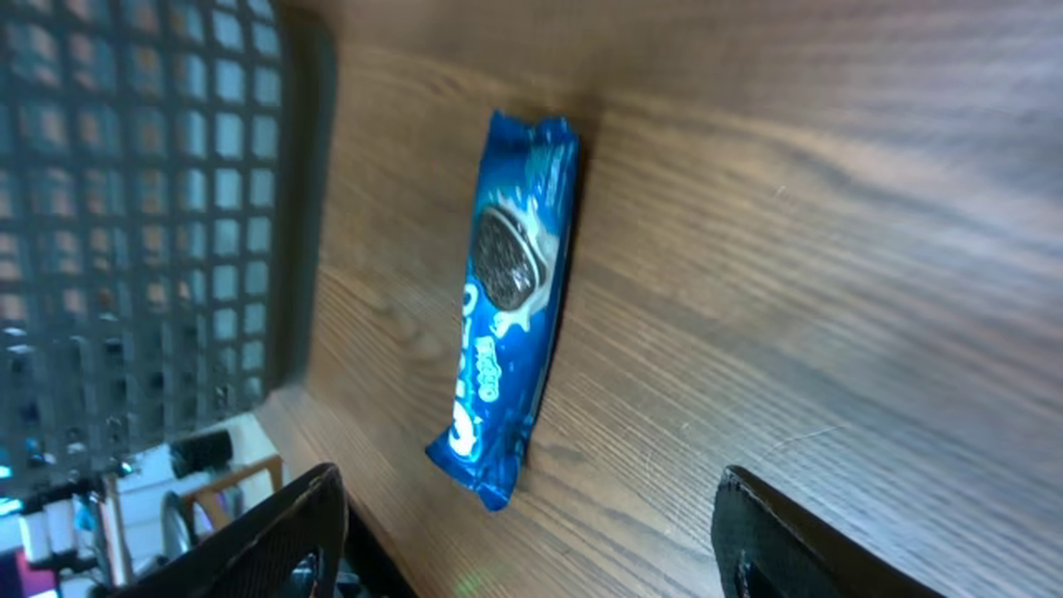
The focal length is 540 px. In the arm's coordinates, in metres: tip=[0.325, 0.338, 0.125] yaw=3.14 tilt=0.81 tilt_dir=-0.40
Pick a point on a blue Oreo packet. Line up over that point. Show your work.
Blue Oreo packet: at (505, 316)
Going straight down, the gripper lands at: (789, 360)
Offset right in the image ~ -0.116 m
Offset up in the image ~ 0.004 m
Image right, in the arm's axes = (cos(yaw), sin(yaw)) = (cos(3.14), sin(3.14)) = (-1.000, 0.002)
Image up, in the arm's axes = (-sin(yaw), cos(yaw)) = (-0.002, -1.000)
Move = offset right * image right + offset up * image up = -0.116 * (-1.000, 0.002) + 0.004 * (-0.002, -1.000) = (0.116, -0.004) m
Goal = tip + move = (0.325, 0.338) + (0.116, -0.004) = (0.441, 0.334) m
Length of the move = sqrt(0.116**2 + (-0.004)**2) = 0.116 m
Already lined up (within 0.02 m)? 0.116 >= 0.02, so no
